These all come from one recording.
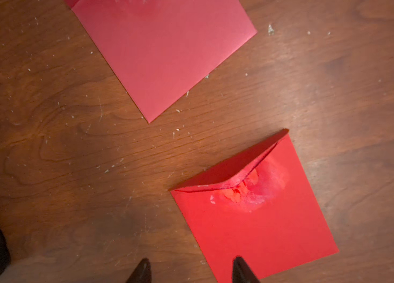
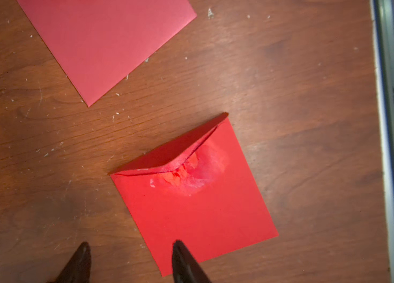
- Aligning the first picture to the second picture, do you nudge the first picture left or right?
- Left.
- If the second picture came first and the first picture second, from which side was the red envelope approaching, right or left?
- Left.
